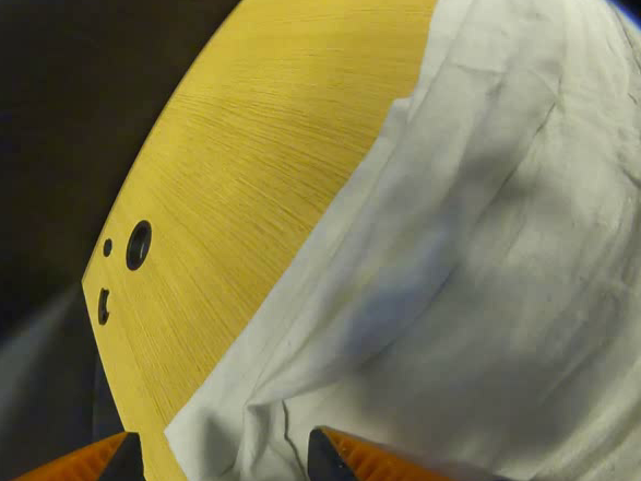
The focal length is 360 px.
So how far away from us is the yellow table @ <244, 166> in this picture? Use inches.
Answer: 10.5
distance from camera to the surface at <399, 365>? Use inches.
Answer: 5.5
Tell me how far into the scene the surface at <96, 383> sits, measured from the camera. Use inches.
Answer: 15.6
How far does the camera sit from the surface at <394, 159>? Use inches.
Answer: 6.6
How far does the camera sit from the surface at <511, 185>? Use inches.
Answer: 5.3
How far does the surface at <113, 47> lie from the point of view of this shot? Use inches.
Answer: 12.1
